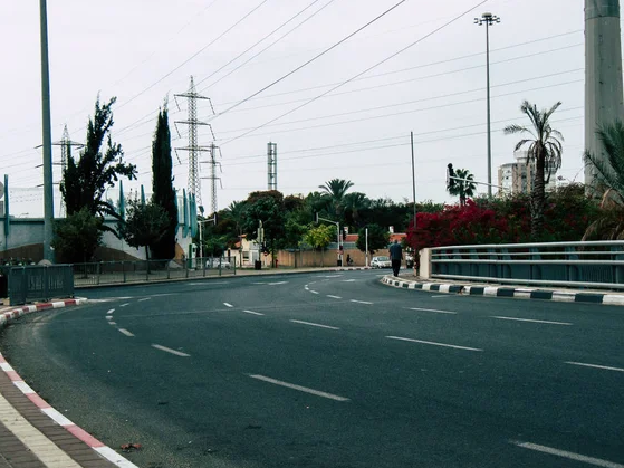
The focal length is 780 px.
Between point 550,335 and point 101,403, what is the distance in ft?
23.1

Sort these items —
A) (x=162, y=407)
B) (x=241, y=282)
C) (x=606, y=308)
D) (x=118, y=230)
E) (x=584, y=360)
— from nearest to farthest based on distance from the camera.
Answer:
(x=162, y=407)
(x=584, y=360)
(x=606, y=308)
(x=241, y=282)
(x=118, y=230)

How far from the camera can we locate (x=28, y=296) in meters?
24.4

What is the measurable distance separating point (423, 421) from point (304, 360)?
3892 millimetres

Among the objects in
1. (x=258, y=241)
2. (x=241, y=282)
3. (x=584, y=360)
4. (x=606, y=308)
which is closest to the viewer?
(x=584, y=360)

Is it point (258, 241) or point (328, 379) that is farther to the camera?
point (258, 241)

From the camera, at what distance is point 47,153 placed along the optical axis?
25644 mm

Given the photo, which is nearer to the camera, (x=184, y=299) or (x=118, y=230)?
(x=184, y=299)

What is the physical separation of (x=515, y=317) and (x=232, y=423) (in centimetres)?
917

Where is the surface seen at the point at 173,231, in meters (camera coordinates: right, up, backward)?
(-10.91, 0.17, -61.21)

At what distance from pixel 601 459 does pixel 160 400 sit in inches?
181

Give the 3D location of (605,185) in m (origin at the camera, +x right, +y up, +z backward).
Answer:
(8.71, 1.42, -22.98)

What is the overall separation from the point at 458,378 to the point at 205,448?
139 inches

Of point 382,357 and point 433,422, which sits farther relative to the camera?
point 382,357

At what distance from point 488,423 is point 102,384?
487cm

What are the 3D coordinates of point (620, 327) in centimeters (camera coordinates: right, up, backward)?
(505, -154, -1269)

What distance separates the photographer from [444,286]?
2581cm

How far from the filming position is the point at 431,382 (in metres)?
8.49

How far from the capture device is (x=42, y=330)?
1649 centimetres

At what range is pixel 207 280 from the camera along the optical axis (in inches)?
1872

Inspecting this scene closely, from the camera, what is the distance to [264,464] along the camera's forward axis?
5648 mm

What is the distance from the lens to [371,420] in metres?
6.84

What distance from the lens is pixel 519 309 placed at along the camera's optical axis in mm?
16640
